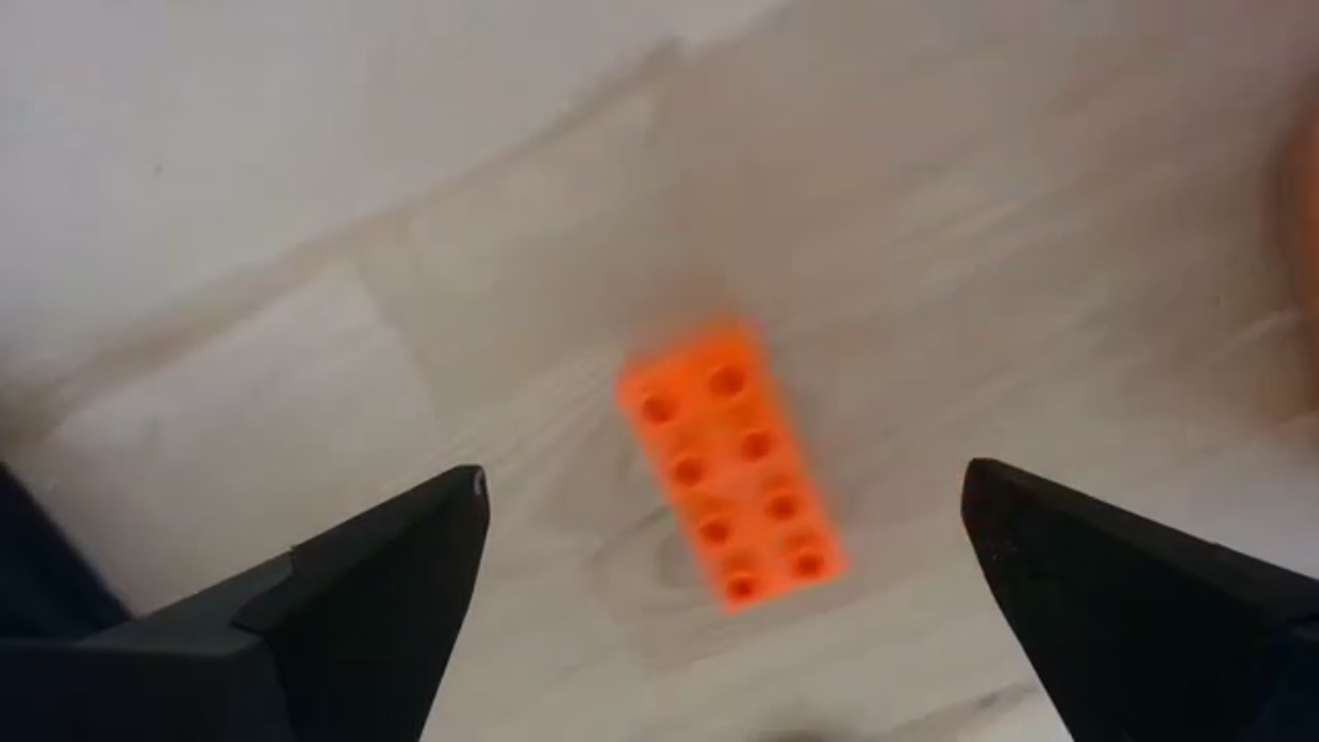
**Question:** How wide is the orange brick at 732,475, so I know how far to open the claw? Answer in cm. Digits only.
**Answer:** 3.2

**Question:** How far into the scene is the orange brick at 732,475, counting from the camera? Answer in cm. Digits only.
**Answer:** 15.1

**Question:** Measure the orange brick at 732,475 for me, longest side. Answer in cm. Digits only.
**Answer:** 6.5

